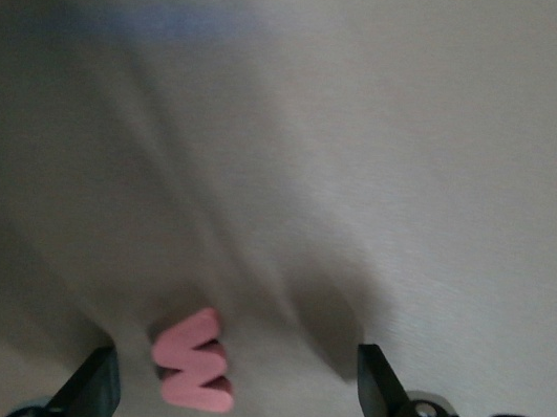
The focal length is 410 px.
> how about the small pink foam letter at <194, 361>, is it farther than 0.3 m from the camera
nope
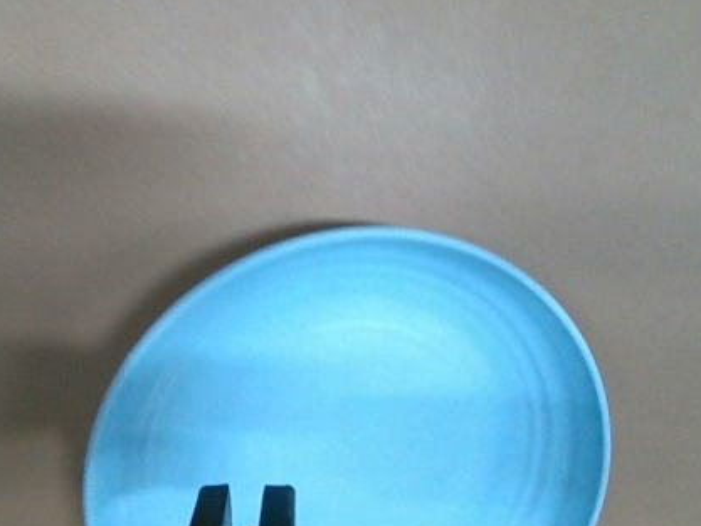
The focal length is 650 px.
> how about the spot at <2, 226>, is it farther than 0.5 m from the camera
nope
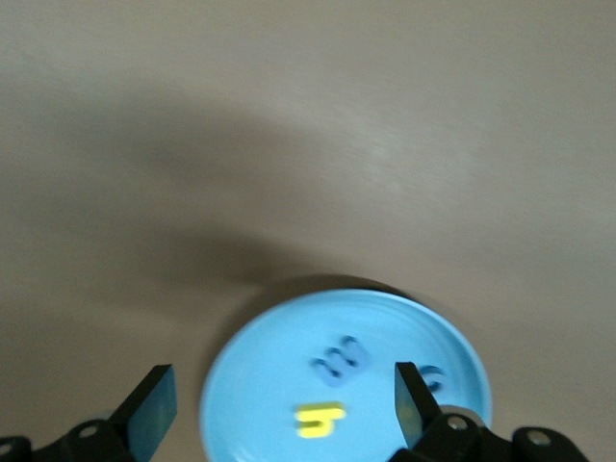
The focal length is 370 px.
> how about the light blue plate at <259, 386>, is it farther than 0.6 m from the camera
nope
